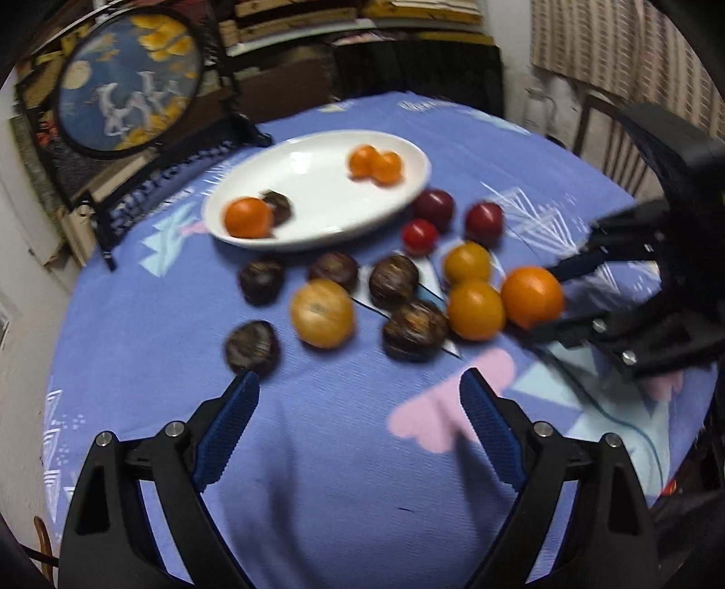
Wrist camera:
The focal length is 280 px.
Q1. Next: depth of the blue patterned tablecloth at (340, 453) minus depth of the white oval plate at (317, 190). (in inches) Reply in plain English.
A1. -6.5 inches.

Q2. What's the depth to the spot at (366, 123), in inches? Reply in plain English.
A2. It's 18.0 inches away.

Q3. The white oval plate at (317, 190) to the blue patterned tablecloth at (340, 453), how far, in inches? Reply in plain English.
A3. Around 10.7 inches, point to point.

